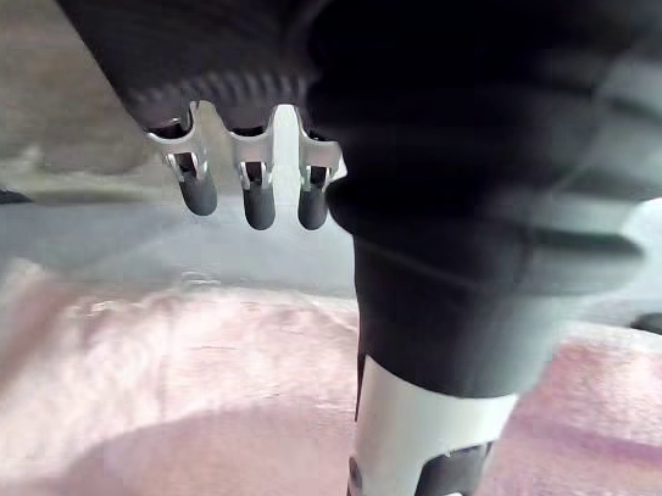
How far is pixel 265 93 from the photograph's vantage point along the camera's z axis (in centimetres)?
8.6

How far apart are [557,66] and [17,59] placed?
19.0 cm

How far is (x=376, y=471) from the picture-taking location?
7.6 cm

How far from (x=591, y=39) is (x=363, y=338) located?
56mm

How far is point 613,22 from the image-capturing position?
4.5 centimetres

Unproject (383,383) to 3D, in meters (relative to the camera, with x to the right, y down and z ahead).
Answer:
(0.010, 0.025, 0.068)

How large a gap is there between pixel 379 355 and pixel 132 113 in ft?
0.292

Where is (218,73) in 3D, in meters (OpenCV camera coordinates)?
(-0.024, -0.038, 0.083)

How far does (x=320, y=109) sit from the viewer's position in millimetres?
68

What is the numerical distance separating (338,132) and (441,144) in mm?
20

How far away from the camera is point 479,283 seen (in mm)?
55

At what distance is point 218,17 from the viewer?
0.068 meters

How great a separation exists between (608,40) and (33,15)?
0.554 feet

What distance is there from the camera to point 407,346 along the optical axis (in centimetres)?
6.1

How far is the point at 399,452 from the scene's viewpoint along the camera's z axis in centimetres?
6.8

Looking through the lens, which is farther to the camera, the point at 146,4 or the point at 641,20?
the point at 146,4

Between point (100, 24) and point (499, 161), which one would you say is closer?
point (499, 161)

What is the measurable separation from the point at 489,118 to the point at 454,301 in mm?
26

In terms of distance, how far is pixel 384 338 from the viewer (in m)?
0.065

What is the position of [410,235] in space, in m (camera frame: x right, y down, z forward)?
(0.012, -0.002, 0.058)

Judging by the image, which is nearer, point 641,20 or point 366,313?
point 641,20
